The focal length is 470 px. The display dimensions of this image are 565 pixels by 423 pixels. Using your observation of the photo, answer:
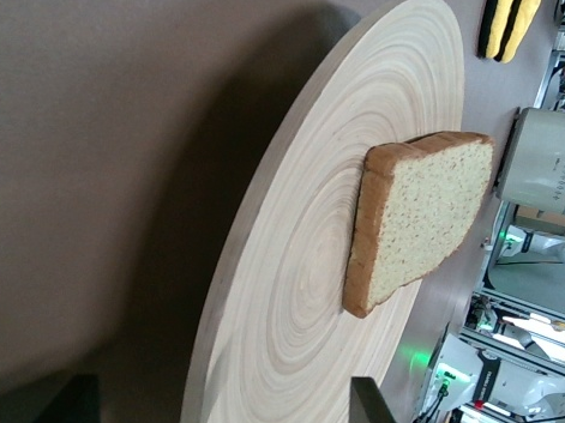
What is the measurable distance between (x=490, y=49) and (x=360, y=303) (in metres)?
0.384

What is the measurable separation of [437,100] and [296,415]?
8.52 inches

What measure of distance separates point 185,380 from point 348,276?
0.144m

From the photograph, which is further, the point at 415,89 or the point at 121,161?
the point at 415,89

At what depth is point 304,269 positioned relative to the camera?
0.249m

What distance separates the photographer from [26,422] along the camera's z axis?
0.423 feet

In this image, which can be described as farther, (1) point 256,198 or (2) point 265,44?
(2) point 265,44

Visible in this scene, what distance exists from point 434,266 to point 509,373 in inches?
38.25

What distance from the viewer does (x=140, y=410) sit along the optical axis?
0.175 metres

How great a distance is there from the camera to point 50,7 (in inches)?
3.90

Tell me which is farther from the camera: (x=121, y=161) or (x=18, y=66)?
(x=121, y=161)

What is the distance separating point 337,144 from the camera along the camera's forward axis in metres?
0.226

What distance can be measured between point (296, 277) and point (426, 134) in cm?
14.7

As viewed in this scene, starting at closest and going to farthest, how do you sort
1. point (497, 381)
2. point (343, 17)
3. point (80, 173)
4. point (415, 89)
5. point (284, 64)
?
point (80, 173) < point (284, 64) < point (343, 17) < point (415, 89) < point (497, 381)

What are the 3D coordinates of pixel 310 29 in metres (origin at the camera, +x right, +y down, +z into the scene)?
(0.012, -0.080, 0.204)

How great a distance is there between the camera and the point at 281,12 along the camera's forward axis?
0.180 m

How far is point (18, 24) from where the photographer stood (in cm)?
9.4

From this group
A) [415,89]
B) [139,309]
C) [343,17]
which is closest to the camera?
[139,309]

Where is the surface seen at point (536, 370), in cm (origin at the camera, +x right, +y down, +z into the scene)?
(92.7, 58.3, 174.0)

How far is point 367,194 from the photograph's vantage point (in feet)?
0.911

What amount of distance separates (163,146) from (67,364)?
0.073 m

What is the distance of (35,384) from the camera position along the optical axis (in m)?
0.127

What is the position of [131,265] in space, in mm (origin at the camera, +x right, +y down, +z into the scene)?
(-49, 18, 148)
